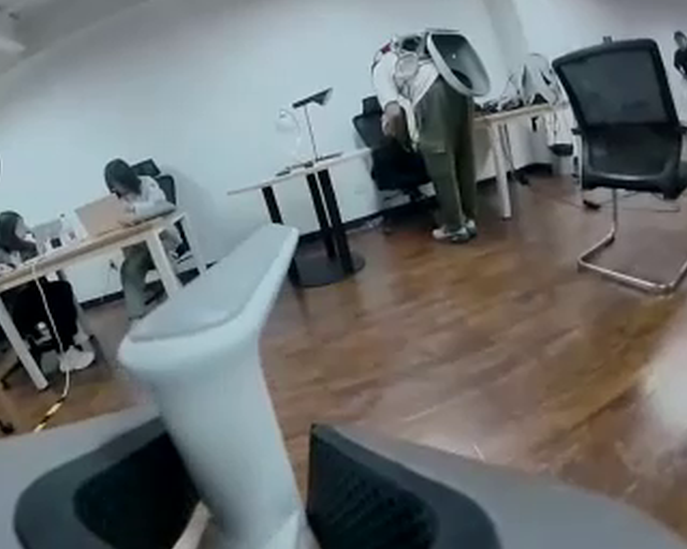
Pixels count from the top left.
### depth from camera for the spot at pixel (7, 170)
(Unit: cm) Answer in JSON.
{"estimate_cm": 191.3}

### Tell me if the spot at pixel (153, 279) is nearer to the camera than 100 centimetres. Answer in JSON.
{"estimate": false}

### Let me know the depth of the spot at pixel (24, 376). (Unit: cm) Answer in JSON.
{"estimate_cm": 153.3}

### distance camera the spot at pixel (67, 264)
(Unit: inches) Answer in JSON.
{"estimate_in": 47.5}

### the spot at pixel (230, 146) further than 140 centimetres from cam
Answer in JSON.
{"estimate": true}

